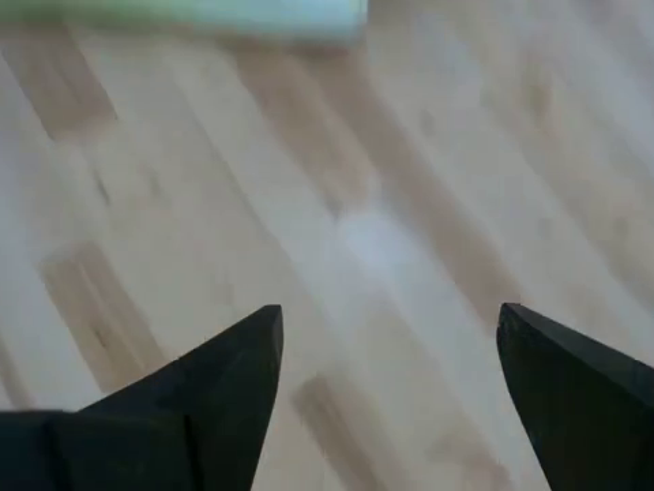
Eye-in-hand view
<question>How far from the camera would you say the spot at (330, 152) is? Round it. Write numbers in words.</question>
<answer>Twelve inches.</answer>
<question>How much is the distance from the spot at (572, 468) to the spot at (350, 415)? Round it. Write numbers in words.</question>
<answer>Eight inches.</answer>
<question>From where this photo was taken, how far away is the spot at (177, 119)? Round it. Write numbers in words.</question>
<answer>Twelve inches.</answer>
<question>What is the range offset of the spot at (363, 115) behind the spot at (572, 468)? Round it. Write numbers in words.</question>
<answer>Ten inches.</answer>
<question>Quick sanity check: the spot at (350, 415) more than 23 inches out from the camera?</question>
<answer>No.</answer>
<question>Checking: how far is the spot at (323, 173) from my camera right now? Round it. Write numbers in words.</question>
<answer>Twelve inches.</answer>
<question>How far from the camera would you say the spot at (296, 404) is? Round it. Write numbers in words.</question>
<answer>Ten inches.</answer>
